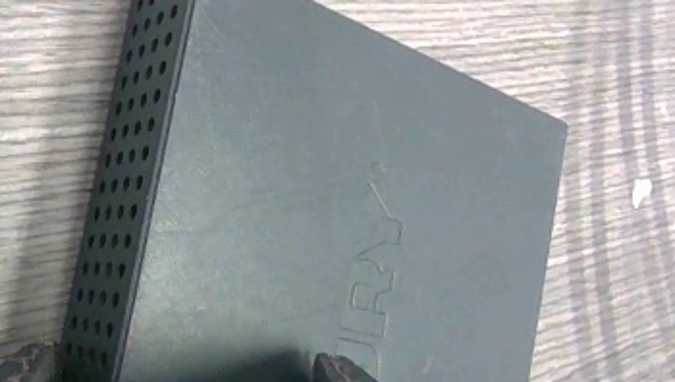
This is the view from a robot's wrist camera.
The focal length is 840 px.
Which has the lower depth value, point (x=515, y=218) or point (x=228, y=170)? Tell me briefly.

Point (x=228, y=170), by the look of it.

Distance from point (x=375, y=14) to point (x=228, y=170)? Round it. Tell me briefly.

About 3 inches, straight-line.

Distance between point (x=16, y=218) and point (x=515, y=218) please
Round it. Tell me briefly.

~4 inches

is point (x=103, y=296) nearer to camera compared to point (x=375, y=14)
Answer yes or no.

Yes

point (x=390, y=51) vs point (x=4, y=282), which is further away
Answer in a sentence.

I'd go with point (x=390, y=51).

Say whether point (x=16, y=218) is located less than 2.7 inches from the camera that shot this. Answer yes or no.

No

